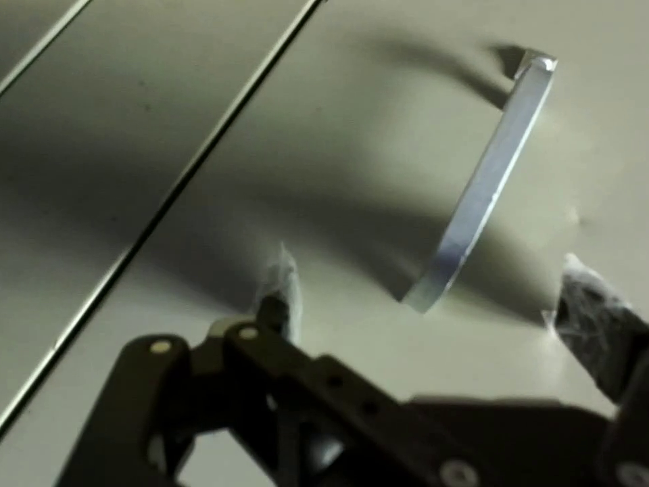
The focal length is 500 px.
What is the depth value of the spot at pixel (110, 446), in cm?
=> 8.0 centimetres
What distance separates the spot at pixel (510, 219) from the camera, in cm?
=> 18.4 centimetres
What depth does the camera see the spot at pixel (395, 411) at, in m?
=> 0.083 metres
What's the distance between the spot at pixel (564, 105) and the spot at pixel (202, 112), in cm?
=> 14.5 centimetres
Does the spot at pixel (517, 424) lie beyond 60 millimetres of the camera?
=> yep
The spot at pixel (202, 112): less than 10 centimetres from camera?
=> nope
